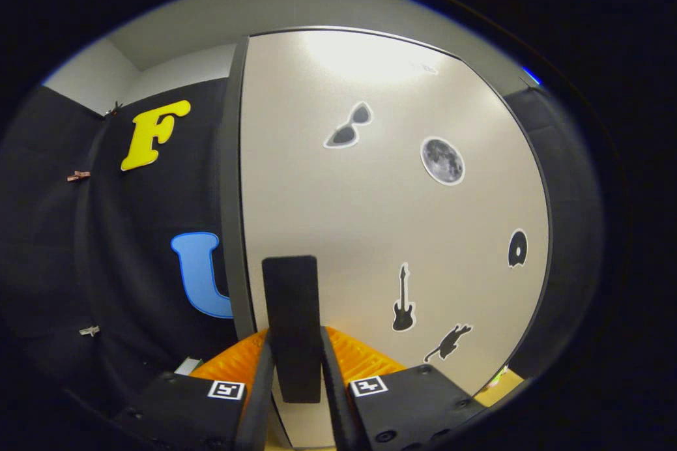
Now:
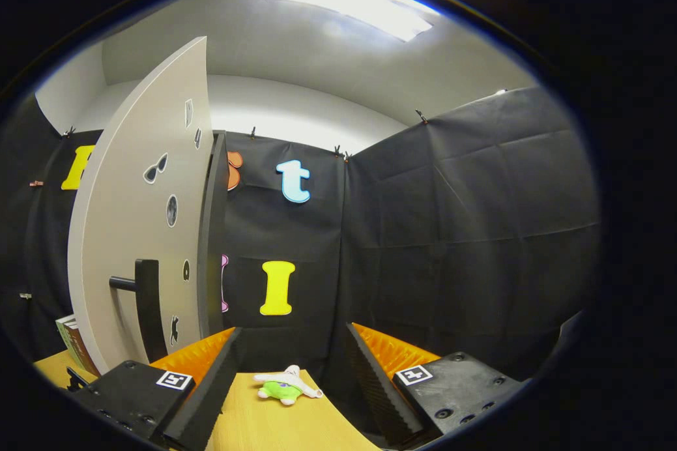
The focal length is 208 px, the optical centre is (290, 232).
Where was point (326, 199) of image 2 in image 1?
hidden
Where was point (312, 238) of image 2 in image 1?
hidden
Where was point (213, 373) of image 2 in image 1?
on the gripper
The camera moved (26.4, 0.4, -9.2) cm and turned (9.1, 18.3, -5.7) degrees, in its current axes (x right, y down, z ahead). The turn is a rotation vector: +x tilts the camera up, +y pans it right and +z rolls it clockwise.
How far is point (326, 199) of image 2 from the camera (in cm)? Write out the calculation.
Match in image 1: hidden, so can't triangulate
Depth by eye ≈ 113.0 cm
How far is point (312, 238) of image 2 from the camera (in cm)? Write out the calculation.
Match in image 1: hidden, so can't triangulate
Depth by eye ≈ 107.4 cm
